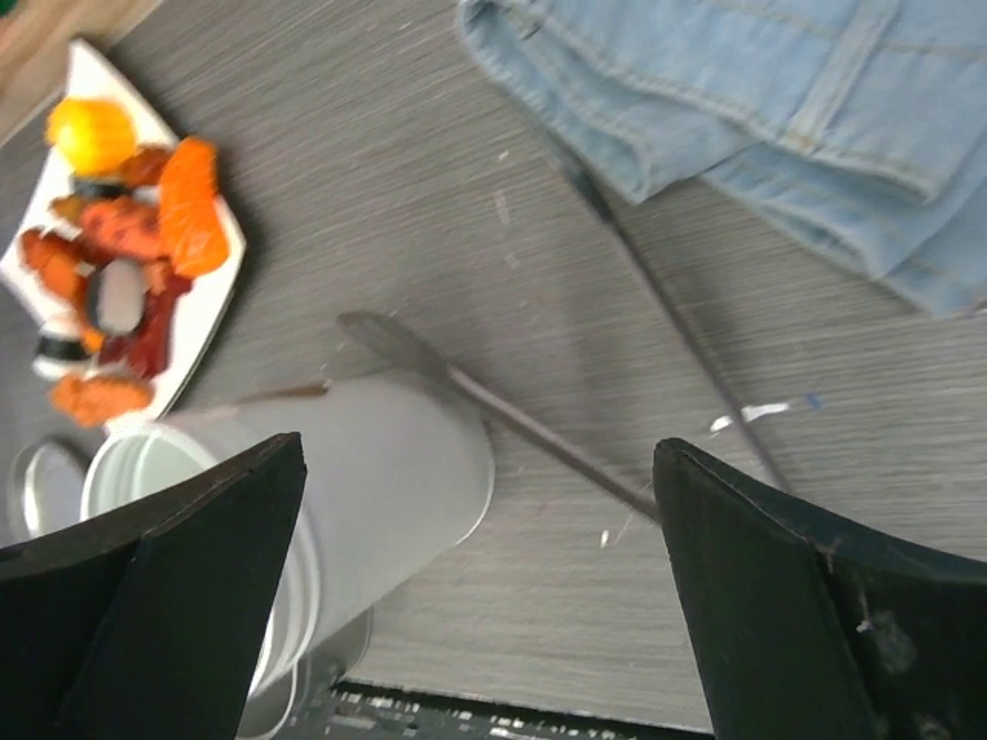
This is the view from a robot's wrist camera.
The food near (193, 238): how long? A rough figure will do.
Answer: Based on the photo, the length of the food near (193, 238) is estimated at 3in.
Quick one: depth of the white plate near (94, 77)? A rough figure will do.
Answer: The white plate near (94, 77) has a depth from the camera of 16in.
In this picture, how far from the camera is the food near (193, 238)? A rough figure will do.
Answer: In this image, the depth of the food near (193, 238) is roughly 14in.
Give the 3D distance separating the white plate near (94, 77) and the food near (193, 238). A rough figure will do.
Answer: Between the white plate near (94, 77) and the food near (193, 238), the distance is 6in.
